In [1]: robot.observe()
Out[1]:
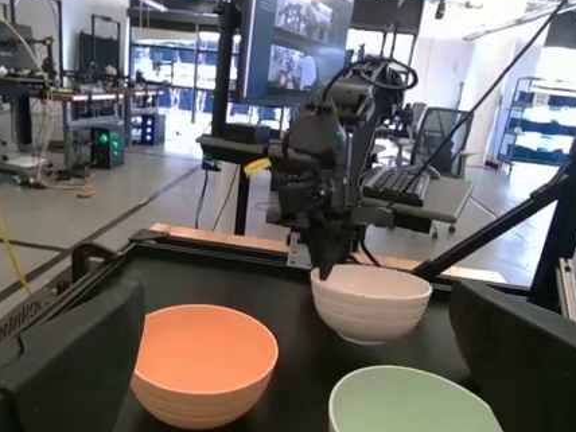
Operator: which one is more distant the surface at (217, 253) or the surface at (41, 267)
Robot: the surface at (41, 267)
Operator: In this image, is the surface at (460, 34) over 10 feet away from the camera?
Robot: yes
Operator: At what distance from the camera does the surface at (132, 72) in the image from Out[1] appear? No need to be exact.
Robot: 17 feet
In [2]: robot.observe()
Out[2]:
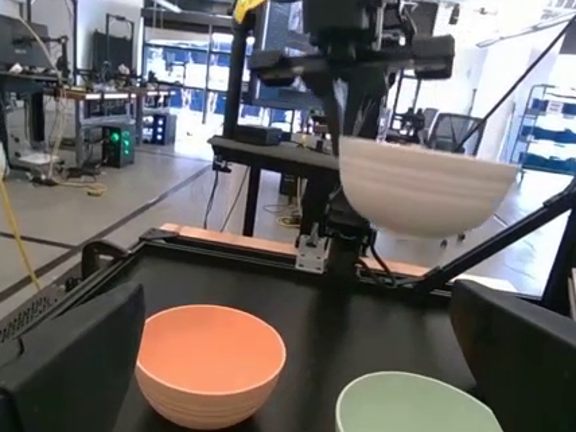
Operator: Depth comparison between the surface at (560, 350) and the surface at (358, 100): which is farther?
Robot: the surface at (358, 100)
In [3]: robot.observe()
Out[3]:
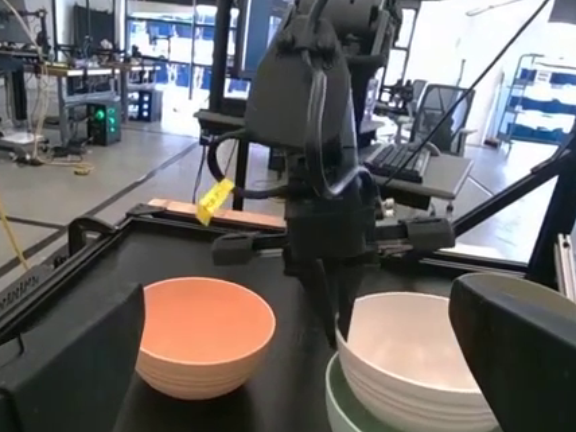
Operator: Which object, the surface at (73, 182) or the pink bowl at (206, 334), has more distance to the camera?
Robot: the surface at (73, 182)
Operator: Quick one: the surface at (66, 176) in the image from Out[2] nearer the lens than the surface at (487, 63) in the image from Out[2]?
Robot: yes
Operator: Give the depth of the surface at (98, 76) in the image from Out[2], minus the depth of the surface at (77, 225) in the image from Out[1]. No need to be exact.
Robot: 5 feet
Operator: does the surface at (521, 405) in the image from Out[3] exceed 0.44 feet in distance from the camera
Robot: no
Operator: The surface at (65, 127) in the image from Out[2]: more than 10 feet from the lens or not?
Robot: yes
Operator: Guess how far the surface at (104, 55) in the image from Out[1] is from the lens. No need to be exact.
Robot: 16 feet
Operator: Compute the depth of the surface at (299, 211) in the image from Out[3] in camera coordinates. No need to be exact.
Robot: 1 foot
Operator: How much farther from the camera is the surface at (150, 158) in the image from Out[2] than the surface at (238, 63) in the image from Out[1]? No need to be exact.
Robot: 13 feet
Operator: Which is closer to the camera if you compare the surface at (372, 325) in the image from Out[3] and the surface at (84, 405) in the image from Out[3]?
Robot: the surface at (84, 405) in the image from Out[3]
